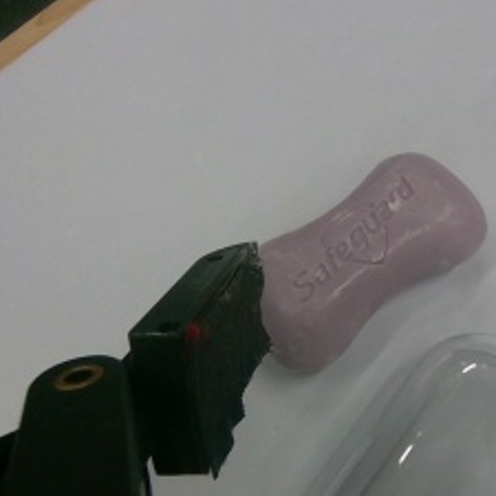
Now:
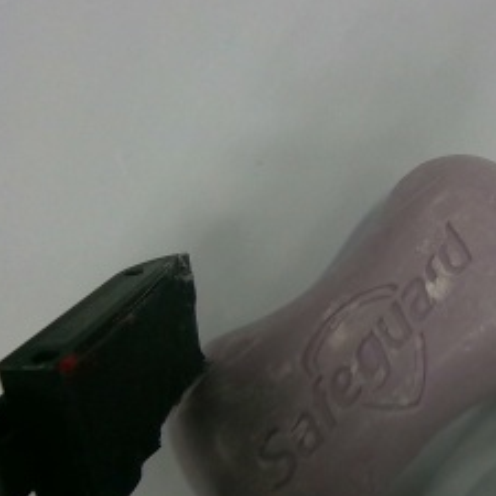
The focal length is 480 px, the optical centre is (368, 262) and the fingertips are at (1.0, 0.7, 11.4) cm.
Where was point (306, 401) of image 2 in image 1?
[321, 259]
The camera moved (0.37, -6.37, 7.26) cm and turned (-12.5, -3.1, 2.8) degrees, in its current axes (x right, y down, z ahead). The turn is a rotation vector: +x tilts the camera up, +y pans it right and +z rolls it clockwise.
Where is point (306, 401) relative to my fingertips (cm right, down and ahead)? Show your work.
Match in image 1: (321, 259)
Lens distortion: small
Without the rotation = (321, 259) rotated by (12.5, 3.1, -2.8) degrees = (344, 154)
Disparity in y = 154 − 401 = -247 px
Pixels from centre = 154 − 262 = -108 px
Depth = (focal length × move down − pixels from centre × move ahead) / disparity = (480 × (-6.37) − (-108) × 7.26) / (-247) = (-3057.6 − (-784.08)) / (-247) = -2273.52 / (-247) = 9.2 cm
Right of the camera = (x − centre x) × depth / focal length = (306 − 368) × 9.2 / 480 = -1.2 cm
Down from the camera = (y − centre y) × depth / focal length = (401 − 262) × 9.2 / 480 = 2.7 cm
Offset = (right, down, depth) − fingertips = (-1.2, 2.7, 9.2) − (1.0, 0.7, 11.4) = (-2.2, 2.0, -2.2) cm
Is that point where the fingertips would close? maybe
